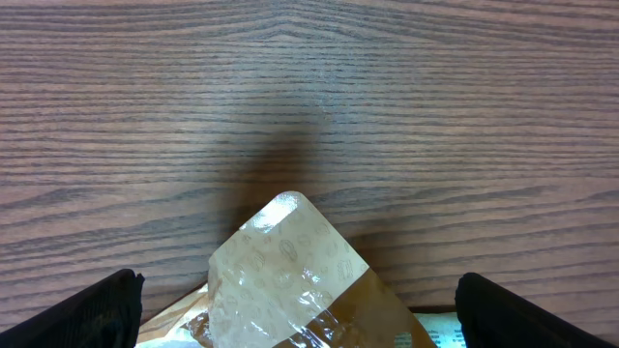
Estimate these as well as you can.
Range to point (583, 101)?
18 centimeters
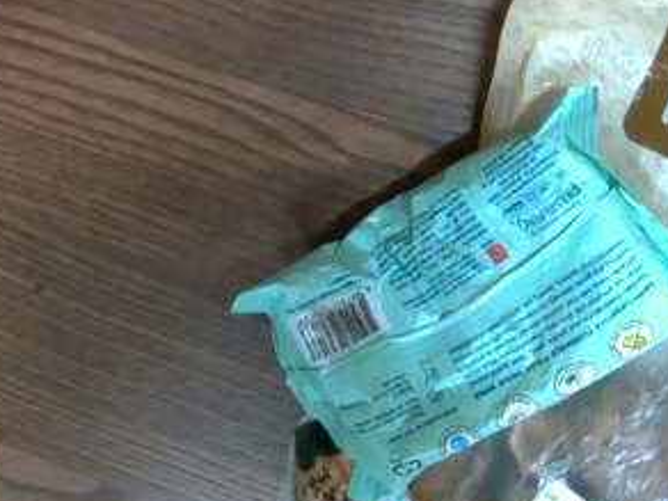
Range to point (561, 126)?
20 centimeters
